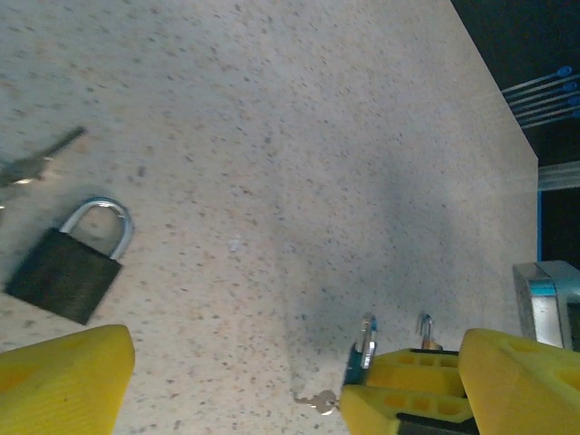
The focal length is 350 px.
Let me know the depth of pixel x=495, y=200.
Seen from the camera, pixel x=495, y=200 lies at a depth of 20.5 inches.

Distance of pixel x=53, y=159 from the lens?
The distance between the lens and pixel x=53, y=159 is 5.7 inches.

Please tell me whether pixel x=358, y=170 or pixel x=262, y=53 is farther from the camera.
In this photo, of pixel x=358, y=170 and pixel x=262, y=53, the more distant one is pixel x=358, y=170.

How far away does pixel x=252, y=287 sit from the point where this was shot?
Relative to the camera, pixel x=252, y=287 sits at a depth of 8.2 inches.

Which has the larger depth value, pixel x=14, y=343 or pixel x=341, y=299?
From the camera's viewpoint, the farther of pixel x=14, y=343 and pixel x=341, y=299 is pixel x=341, y=299.

